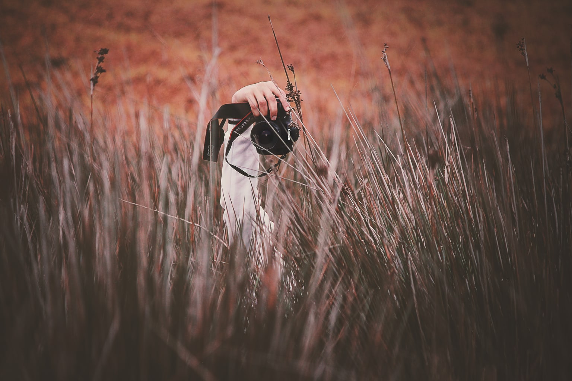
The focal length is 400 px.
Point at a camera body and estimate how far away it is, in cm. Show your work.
Location: (275, 133)
Opposite edges: (256, 149), (291, 119)
Span in the image = √((291 − 256)² + (149 − 119)²) = 46 px
True span ≈ 10.0 cm
Distance = focal length × true span / span in the image = 400 × 10.0 / 46 = 87.0 cm
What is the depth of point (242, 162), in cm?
87.9
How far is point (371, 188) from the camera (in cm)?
84.9
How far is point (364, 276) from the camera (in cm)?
71.9
